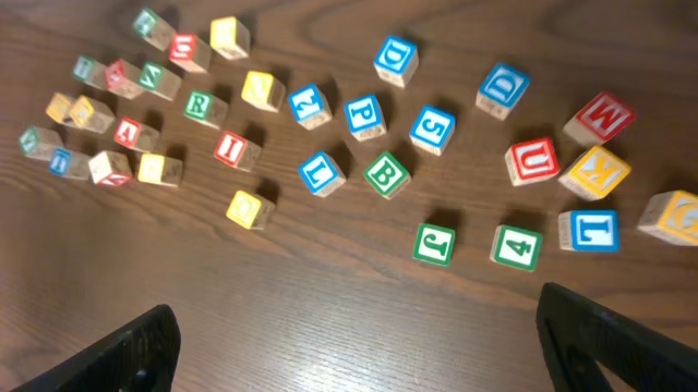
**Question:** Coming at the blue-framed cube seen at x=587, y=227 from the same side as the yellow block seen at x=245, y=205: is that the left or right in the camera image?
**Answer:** left

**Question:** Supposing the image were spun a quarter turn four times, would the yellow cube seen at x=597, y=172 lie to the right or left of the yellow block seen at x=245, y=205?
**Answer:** right

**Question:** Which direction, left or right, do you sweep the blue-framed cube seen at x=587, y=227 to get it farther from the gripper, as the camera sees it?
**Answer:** right

